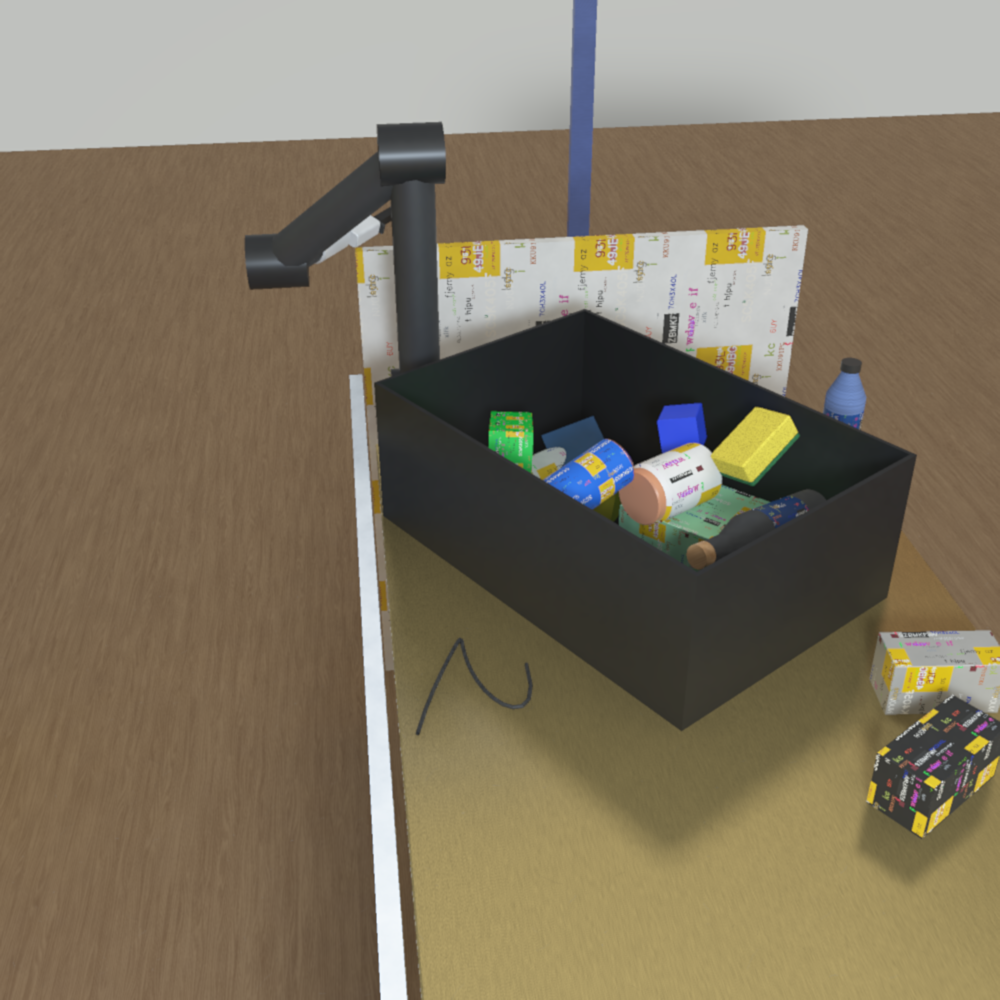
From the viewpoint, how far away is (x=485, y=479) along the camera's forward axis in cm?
151.8

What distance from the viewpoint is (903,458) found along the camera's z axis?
147.0 cm

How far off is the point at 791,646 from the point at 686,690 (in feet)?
0.65

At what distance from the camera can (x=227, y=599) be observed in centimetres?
263.5

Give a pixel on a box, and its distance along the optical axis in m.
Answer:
(512,437), 1.629 m

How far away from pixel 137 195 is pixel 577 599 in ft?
13.74

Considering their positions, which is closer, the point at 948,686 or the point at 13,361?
the point at 948,686

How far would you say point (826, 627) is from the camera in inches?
59.56

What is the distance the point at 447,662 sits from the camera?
4.851 ft

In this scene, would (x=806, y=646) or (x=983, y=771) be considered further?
(x=806, y=646)

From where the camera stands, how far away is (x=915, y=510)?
9.610ft

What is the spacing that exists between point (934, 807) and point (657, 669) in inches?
12.86

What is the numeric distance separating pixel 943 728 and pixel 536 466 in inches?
27.81

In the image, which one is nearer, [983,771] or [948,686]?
[983,771]

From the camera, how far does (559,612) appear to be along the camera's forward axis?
149.2 centimetres

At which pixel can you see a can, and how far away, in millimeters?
(595, 474), 1497 millimeters

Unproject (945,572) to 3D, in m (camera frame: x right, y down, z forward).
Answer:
(1.011, 0.164, 2.708)

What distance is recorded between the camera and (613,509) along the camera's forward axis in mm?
1710

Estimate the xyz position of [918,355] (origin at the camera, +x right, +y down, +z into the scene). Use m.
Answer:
(1.289, -0.445, 3.677)
